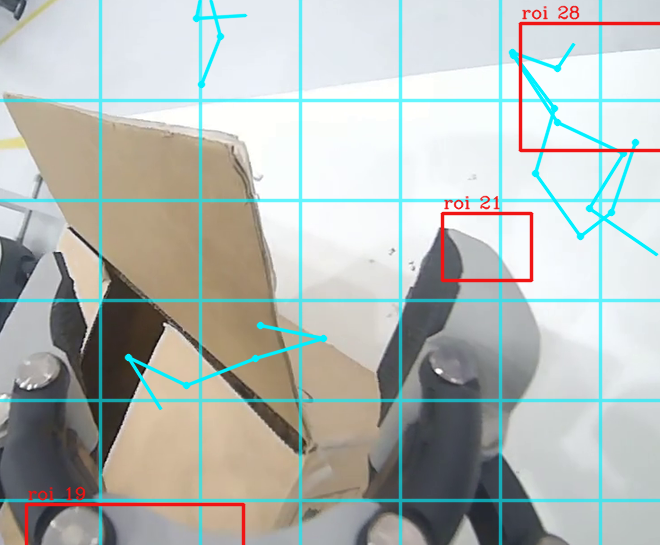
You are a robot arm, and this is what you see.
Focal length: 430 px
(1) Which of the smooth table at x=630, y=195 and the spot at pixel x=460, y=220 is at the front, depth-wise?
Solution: smooth table at x=630, y=195
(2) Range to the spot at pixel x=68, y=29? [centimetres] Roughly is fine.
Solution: 257
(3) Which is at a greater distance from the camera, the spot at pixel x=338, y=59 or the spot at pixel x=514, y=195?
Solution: spot at pixel x=338, y=59
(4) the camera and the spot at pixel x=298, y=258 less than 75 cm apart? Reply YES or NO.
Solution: YES
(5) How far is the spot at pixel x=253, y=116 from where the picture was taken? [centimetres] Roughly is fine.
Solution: 46
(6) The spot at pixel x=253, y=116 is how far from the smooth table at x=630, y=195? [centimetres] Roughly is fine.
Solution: 35
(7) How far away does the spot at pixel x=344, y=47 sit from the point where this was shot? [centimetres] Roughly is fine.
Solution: 124
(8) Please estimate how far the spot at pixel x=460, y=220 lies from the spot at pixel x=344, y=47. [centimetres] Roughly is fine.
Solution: 111
